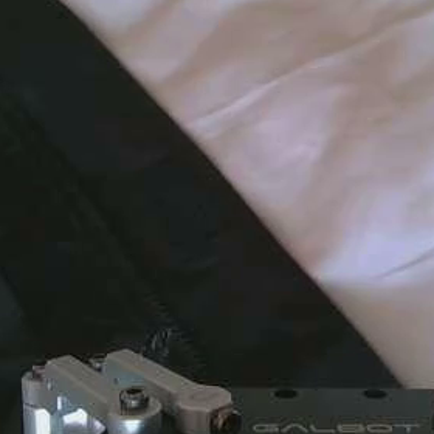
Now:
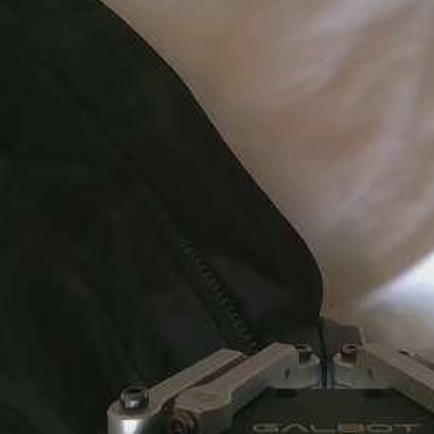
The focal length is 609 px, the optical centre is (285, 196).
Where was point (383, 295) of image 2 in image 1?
out of view
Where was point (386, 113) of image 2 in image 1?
out of view
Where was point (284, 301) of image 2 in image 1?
out of view
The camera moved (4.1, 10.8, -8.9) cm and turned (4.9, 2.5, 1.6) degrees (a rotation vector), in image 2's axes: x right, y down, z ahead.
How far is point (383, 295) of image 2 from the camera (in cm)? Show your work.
Match in image 1: out of view, so can't triangulate
Depth by eye ~ 26.5 cm
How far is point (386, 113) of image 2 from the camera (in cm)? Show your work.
Match in image 1: out of view, so can't triangulate
Depth by eye ~ 31.5 cm
